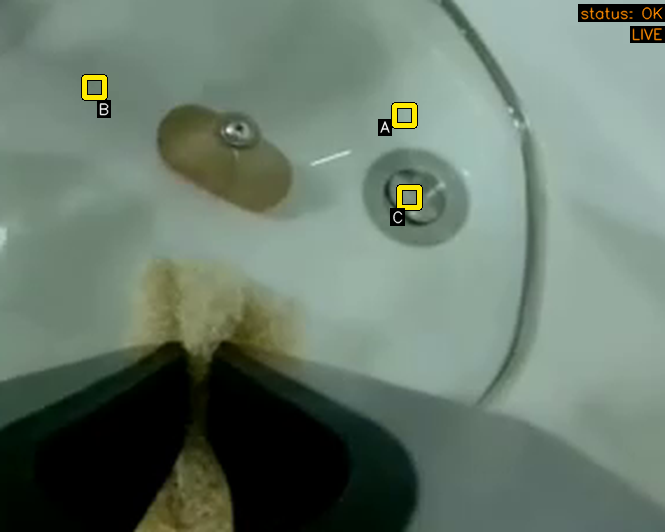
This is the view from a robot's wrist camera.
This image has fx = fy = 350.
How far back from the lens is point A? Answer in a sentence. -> The z-distance from the camera to point A is 21.0 centimeters.
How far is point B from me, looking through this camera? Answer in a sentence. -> Looking through the camera, point B is about 15.5 centimeters away.
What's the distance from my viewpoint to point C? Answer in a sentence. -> The range from the camera to point C is 20.5 centimeters.
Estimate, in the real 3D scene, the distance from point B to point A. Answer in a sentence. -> The distance of point B from point A is about 19.1 centimeters.
